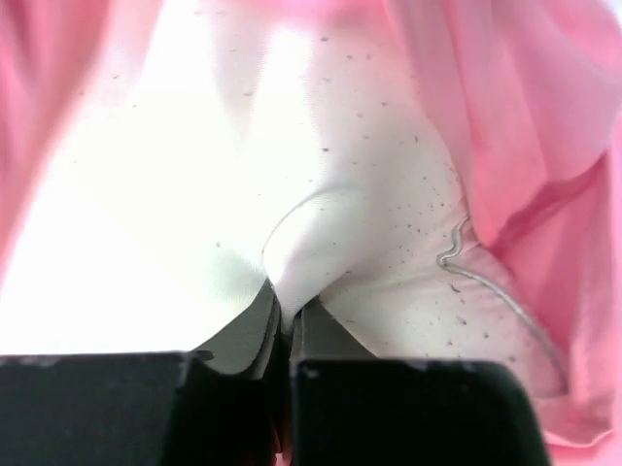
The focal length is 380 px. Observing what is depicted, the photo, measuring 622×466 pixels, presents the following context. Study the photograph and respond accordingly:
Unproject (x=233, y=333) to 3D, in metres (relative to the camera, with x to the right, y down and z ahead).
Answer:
(-0.018, 0.022, 0.089)

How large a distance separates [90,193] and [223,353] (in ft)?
0.430

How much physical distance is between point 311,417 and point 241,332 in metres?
0.062

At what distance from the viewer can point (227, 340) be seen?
85 mm

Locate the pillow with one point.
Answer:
(244, 146)

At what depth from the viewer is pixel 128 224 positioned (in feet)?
0.540

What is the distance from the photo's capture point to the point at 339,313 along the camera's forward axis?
0.138 metres

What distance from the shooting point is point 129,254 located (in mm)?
163

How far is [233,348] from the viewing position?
0.080 meters

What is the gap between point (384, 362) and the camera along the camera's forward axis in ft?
0.110

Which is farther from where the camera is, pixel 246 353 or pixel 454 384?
pixel 246 353

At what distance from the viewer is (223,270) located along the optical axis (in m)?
0.148

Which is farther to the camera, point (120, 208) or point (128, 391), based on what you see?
point (120, 208)

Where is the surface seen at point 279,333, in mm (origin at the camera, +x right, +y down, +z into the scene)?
(-8, 22, 89)

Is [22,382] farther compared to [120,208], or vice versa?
[120,208]

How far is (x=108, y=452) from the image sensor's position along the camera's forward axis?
2.9 cm
